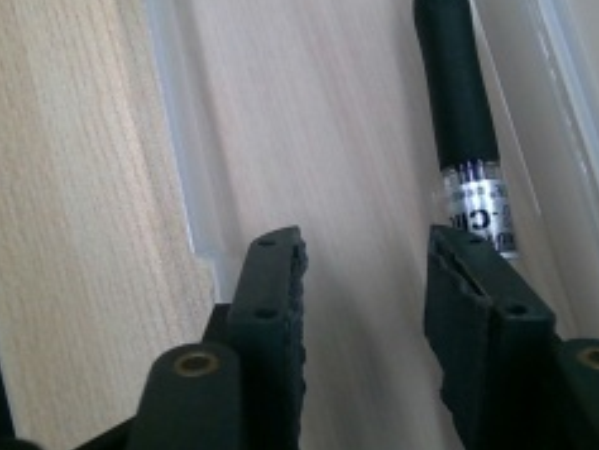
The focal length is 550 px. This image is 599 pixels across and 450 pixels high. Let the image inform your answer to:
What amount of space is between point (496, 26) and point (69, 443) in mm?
127

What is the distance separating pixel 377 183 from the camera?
0.383ft

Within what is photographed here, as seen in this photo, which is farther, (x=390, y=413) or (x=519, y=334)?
(x=390, y=413)

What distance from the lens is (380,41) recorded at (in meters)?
0.12

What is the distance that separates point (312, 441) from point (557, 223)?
67 mm

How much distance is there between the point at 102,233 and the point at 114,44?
0.04 metres

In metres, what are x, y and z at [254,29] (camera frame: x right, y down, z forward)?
(-0.010, -0.044, 0.124)

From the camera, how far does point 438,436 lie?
10.8 centimetres

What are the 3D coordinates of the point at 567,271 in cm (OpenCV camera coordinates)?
(5.5, 1.0, 11.1)

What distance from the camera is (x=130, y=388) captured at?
113mm

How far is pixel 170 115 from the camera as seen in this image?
12.2 centimetres

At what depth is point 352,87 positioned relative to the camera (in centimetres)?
12.1

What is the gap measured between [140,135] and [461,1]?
0.235 ft

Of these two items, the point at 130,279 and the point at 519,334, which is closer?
the point at 519,334

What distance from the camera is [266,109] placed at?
0.12 m

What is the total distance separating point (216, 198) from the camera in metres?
0.12

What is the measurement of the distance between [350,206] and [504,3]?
5.8 cm

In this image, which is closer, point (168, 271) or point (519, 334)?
point (519, 334)

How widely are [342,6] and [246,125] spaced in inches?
1.37

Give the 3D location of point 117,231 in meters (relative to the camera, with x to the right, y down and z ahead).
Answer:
(-0.039, 0.001, 0.118)

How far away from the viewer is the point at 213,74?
0.12 m
